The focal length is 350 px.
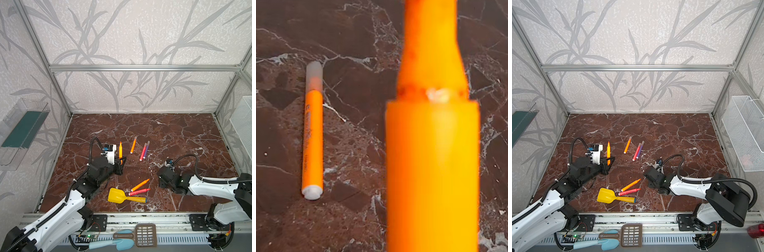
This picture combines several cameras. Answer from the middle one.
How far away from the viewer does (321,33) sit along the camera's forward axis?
1.332 feet

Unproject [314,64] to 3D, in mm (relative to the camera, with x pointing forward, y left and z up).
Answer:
(355, 62, 55)

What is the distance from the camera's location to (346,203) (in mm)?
296

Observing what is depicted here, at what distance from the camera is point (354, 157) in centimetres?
32.4

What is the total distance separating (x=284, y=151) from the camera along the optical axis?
305 mm

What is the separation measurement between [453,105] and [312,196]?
0.245m

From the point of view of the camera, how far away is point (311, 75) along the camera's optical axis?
348mm

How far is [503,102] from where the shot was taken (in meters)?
0.460

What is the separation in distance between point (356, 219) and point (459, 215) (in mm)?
248

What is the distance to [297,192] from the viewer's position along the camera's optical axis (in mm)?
288

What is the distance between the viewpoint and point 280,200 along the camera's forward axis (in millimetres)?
279

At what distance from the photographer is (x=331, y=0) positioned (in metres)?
0.447

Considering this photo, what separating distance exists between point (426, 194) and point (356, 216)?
25.0cm

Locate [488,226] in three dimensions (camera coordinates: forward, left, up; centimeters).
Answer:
(33.2, -10.8, -9.4)

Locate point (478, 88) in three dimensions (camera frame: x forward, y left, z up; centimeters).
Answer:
(45.5, -13.3, 4.6)
